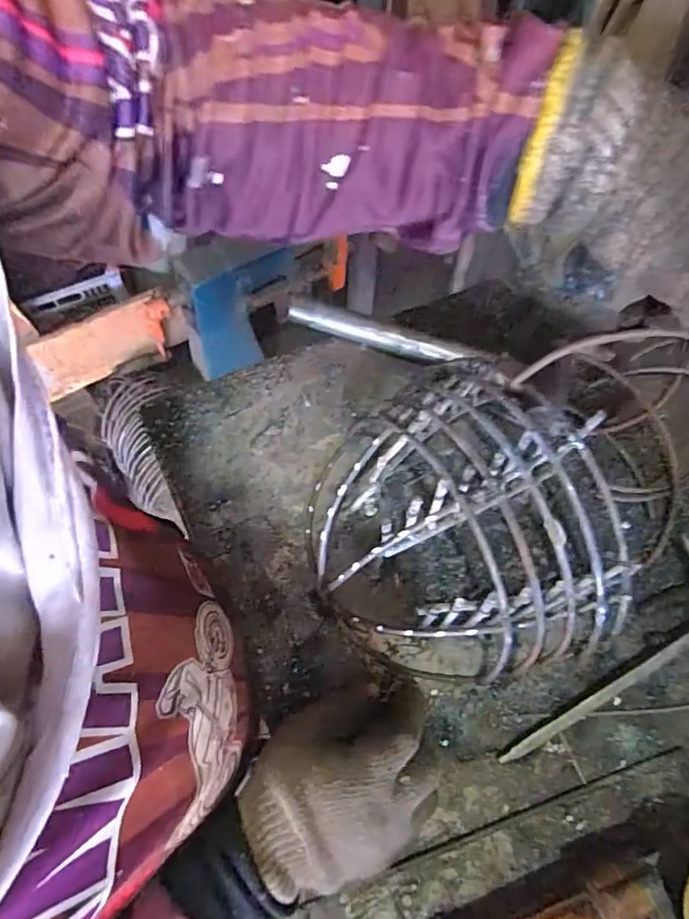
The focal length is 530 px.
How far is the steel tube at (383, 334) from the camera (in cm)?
45.2
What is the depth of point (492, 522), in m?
0.315
